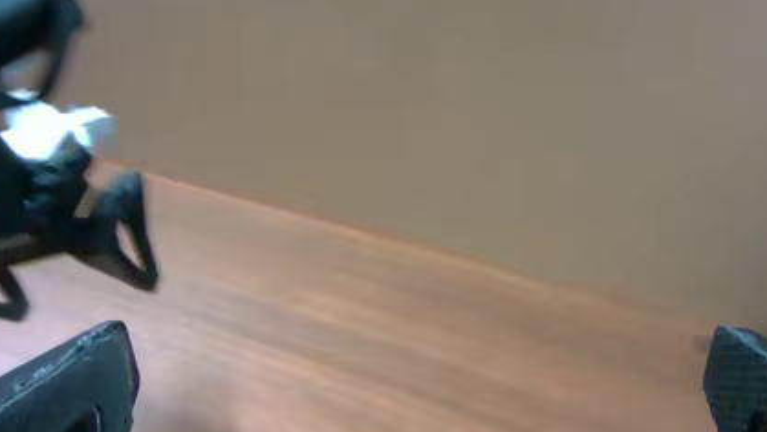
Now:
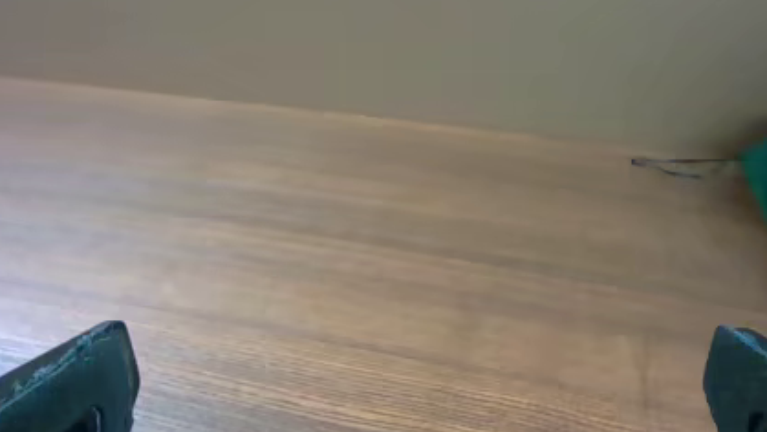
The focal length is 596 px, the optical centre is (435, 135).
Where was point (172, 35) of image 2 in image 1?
[275, 154]
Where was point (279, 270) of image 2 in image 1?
[347, 419]
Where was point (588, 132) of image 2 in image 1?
[655, 302]
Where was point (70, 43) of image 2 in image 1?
[185, 147]
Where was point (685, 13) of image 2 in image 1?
[763, 205]
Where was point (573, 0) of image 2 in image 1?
[652, 178]
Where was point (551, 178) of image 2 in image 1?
[615, 351]
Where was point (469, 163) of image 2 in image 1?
[535, 322]
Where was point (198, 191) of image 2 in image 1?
[281, 318]
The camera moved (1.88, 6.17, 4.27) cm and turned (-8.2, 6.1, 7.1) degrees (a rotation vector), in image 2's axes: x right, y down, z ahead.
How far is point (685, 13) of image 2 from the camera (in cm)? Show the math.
Match in image 1: (763, 205)
Lens distortion: small
With the camera's turn undone = (763, 205) rotated by (8.2, -6.1, -7.1) degrees = (685, 83)
Parallax in y = 83 − 13 = 70 px
Pixels from centre = 83 − 135 = -52 px
Depth = (focal length × move down − pixels from centre × move ahead) / parallax = (596 × 6.17 − (-52) × 4.27) / 70 = (3677.32 − (-222.04)) / 70 = 3899.36 / 70 = 55.7 cm
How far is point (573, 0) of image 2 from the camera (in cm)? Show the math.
Match in image 1: (652, 178)
Lens distortion: small
With the camera's turn undone = (652, 178) rotated by (8.2, -6.1, -7.1) degrees = (581, 70)
Parallax in y = 70 − 0 = 70 px
Pixels from centre = 70 − 135 = -65 px
Depth = (focal length × move down − pixels from centre × move ahead) / parallax = (596 × 6.17 − (-65) × 4.27) / 70 = (3677.32 − (-277.55)) / 70 = 3954.87 / 70 = 56.5 cm
